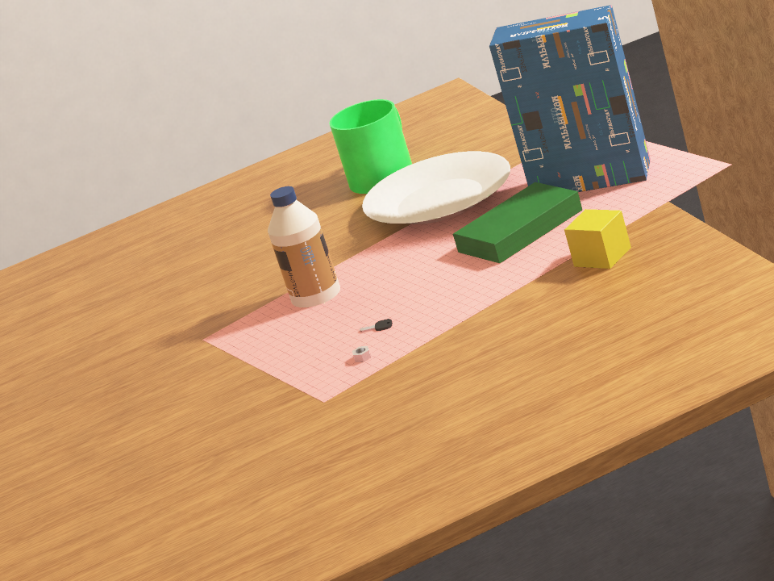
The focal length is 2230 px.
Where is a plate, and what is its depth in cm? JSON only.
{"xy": [436, 188], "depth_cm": 296.3}
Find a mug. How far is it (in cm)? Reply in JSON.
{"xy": [369, 143], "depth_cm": 298.7}
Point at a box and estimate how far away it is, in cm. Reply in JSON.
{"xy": [571, 101], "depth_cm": 277.7}
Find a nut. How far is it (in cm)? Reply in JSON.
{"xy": [361, 353], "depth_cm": 258.5}
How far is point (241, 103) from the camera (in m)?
5.592
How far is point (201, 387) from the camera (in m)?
2.647
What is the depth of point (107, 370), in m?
2.760
